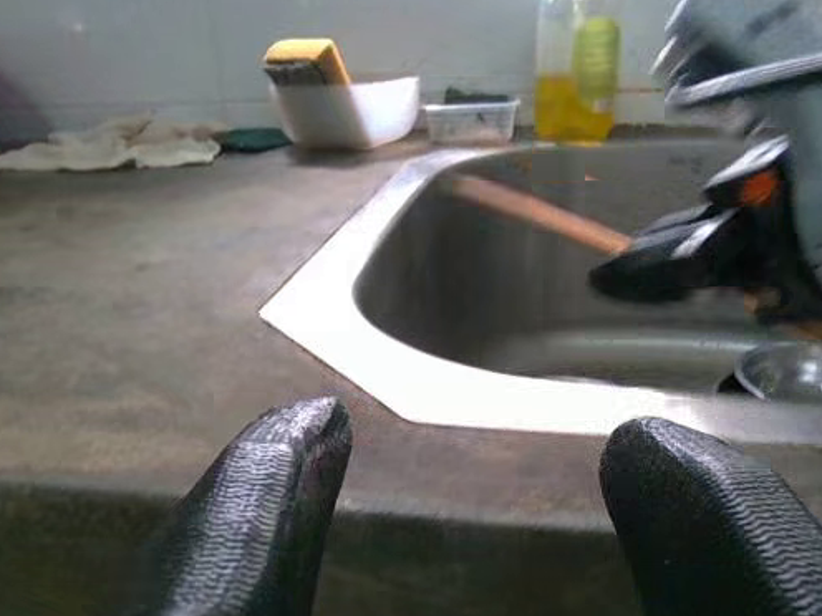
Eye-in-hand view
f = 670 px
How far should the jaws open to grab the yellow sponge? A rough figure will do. roughly 3 cm
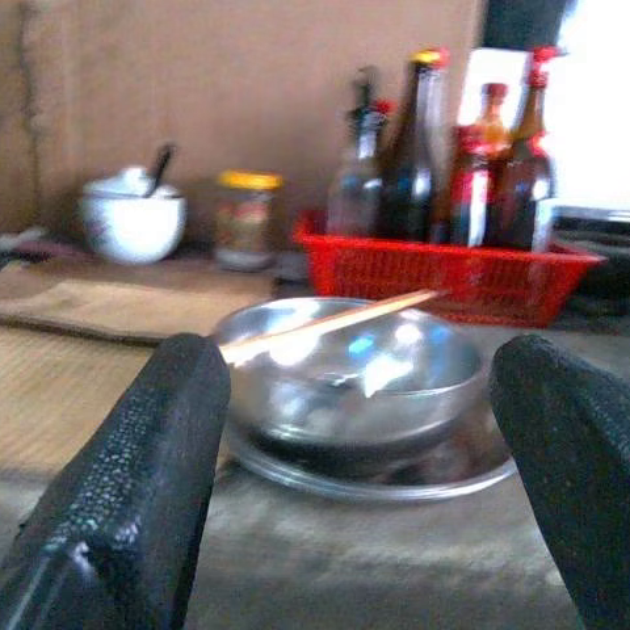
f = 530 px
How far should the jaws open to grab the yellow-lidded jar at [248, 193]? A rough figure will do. roughly 6 cm
